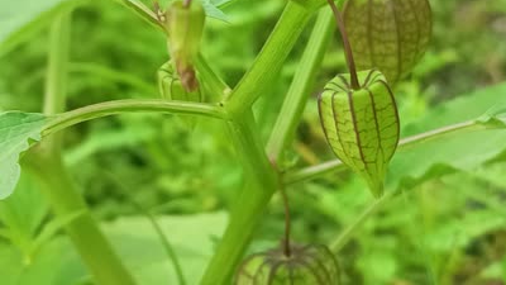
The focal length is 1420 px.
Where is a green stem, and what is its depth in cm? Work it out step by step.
Position in the image: (130, 108)
Opposite edges: (47, 123), (220, 108)
Apparent size = √((220 − 47)² + (123 − 108)²) = 174 px
Real size ≈ 3.4 cm
Distance = focal length × real size ÷ apparent size = 1420 × 3.4 ÷ 174 = 27.7 cm
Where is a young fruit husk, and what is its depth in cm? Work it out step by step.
Position in the image: (361, 124)
Opposite edges: (348, 75), (378, 196)
Apparent size = √((378 − 348)² + (196 − 75)²) = 125 px
Real size ≈ 2.4 cm
Distance = focal length × real size ÷ apparent size = 1420 × 2.4 ÷ 125 = 27.3 cm
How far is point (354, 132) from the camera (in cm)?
27.0
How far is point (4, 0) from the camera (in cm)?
20.7
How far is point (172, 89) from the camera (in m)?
0.288
